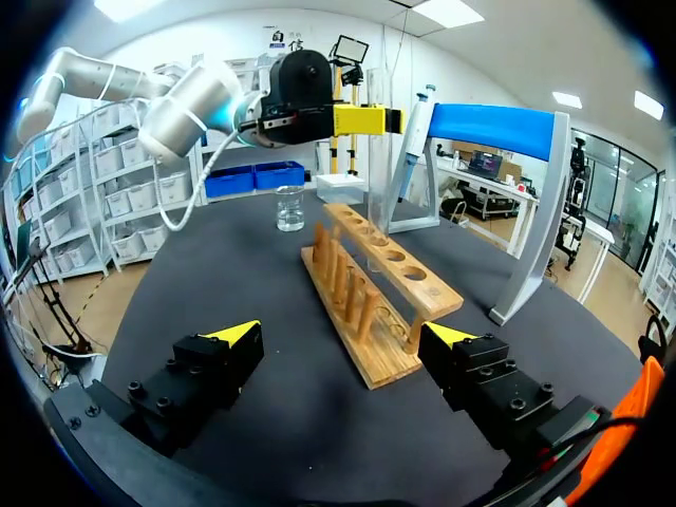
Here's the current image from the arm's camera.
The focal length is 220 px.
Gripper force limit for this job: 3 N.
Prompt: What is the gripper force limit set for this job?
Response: The gripper force limit is 3 N.

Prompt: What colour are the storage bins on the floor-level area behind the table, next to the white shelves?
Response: They are blue.

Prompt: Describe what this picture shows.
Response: In a lab-like room, a robot arm holds a clear glass tube over a wooden rack on a dark table, with a gripper's two jaws in the foreground and shelves of bins behind.

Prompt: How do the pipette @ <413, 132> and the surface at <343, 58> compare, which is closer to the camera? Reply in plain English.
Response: Of the surface at <343, 58> and the pipette @ <413, 132>, the one nearer the lens is the pipette @ <413, 132>.

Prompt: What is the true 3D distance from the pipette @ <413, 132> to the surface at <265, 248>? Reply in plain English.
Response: The actual distance between the pipette @ <413, 132> and the surface at <265, 248> is close to 329 mm.

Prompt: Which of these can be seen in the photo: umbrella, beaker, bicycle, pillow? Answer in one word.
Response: Beaker

